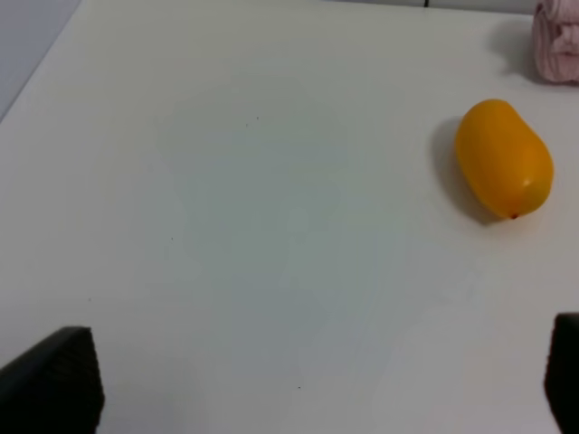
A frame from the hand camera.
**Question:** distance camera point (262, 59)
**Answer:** 58.1cm.

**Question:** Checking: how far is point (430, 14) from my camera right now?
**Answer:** 62.2cm.

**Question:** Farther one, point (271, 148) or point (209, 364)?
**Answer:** Point (271, 148).

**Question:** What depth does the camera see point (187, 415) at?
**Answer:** 36.6cm.

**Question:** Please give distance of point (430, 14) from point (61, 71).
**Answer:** 40.4cm.

